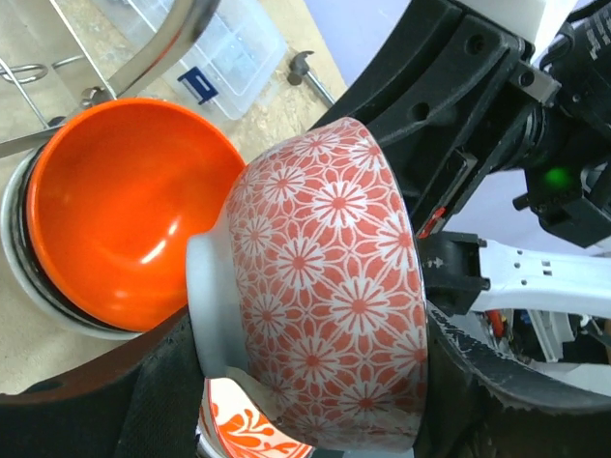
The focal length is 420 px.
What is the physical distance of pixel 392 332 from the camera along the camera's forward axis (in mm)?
88

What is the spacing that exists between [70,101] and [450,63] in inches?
9.11

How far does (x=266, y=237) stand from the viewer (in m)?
0.10

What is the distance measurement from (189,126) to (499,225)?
24.28 inches

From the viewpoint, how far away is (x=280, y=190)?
0.332 feet

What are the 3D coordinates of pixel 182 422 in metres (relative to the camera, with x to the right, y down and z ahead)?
(-0.023, 0.037, 0.080)

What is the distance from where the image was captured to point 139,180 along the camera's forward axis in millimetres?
231

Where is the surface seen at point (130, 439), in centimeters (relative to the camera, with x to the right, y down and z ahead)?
(-2.5, 3.0, 6.1)

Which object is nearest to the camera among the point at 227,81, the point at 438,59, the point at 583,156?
the point at 438,59

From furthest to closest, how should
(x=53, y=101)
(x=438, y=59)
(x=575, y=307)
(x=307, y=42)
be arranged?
(x=307, y=42) > (x=575, y=307) > (x=53, y=101) > (x=438, y=59)

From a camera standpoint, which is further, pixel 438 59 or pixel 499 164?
pixel 499 164

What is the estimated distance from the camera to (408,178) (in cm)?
19.2

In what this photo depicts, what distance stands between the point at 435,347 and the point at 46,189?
6.69 inches

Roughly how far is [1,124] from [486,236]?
0.68 meters

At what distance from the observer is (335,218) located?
0.09 m

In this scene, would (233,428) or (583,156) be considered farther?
(583,156)

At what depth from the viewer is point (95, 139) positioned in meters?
0.20

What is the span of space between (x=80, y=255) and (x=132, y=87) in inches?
3.60

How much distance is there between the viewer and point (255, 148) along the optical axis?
43.0cm

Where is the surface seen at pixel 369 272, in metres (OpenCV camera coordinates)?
(0.014, 0.010, 0.090)

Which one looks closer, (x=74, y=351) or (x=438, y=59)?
(x=438, y=59)

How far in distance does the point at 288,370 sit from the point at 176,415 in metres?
0.03

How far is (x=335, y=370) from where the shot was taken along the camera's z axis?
91 mm
